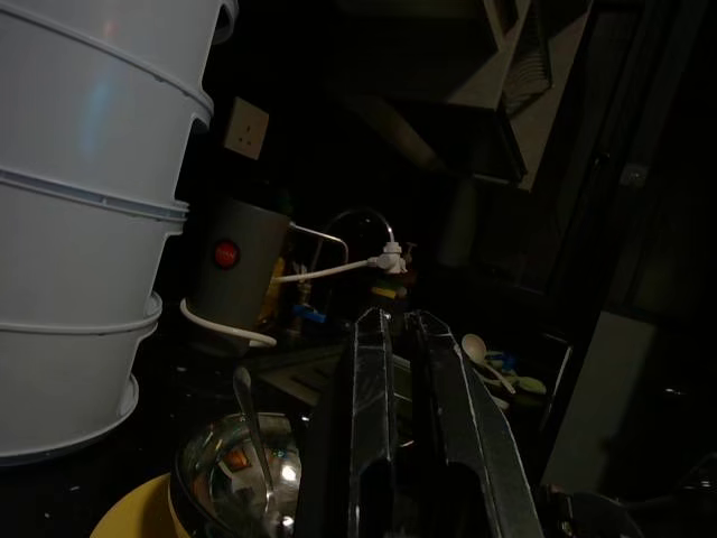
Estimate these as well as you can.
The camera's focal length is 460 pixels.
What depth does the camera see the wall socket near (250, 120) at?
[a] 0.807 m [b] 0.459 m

a

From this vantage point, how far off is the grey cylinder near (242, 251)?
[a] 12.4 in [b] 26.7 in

b

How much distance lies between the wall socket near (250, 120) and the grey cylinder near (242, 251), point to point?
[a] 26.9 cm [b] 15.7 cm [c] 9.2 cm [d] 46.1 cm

a

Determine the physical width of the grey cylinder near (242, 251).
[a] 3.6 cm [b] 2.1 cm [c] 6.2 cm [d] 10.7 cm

d

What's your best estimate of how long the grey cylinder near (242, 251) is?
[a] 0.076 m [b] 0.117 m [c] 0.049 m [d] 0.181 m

d

